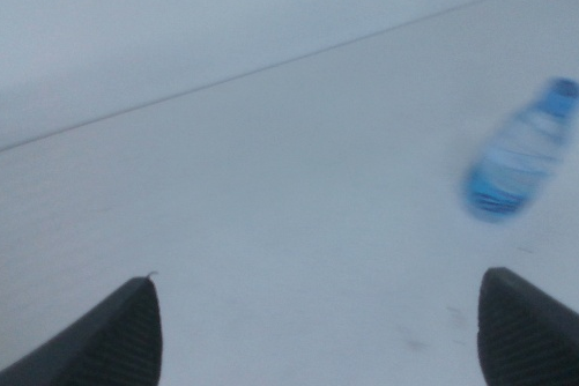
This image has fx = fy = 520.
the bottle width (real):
6 cm
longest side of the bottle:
16 cm
